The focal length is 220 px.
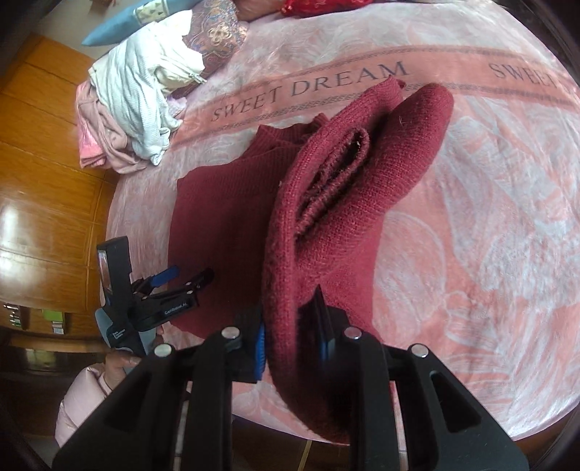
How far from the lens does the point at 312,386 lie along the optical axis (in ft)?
0.291

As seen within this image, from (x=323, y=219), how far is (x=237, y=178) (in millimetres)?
230

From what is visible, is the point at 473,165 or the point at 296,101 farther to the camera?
the point at 296,101

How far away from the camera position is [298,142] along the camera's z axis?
28.7 cm

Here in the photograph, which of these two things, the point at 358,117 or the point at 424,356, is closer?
the point at 424,356

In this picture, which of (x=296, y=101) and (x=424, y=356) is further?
(x=296, y=101)

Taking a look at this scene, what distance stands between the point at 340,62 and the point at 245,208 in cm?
31.2

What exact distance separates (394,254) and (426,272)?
4.0 centimetres

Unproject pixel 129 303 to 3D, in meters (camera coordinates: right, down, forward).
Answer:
(-0.170, 0.069, 0.183)

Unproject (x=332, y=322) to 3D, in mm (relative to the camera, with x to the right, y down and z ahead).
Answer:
(18, 35, 88)

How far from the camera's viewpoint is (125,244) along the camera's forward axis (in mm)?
185

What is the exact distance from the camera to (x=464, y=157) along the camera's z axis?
18.7cm

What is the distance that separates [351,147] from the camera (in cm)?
12.3

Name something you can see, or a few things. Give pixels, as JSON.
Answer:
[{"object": "wooden wall", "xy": [43, 180]}]

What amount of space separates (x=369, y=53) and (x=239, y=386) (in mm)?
585

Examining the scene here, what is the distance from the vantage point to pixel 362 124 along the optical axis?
118mm

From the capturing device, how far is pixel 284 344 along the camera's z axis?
0.303 feet

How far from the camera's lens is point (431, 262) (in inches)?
7.59
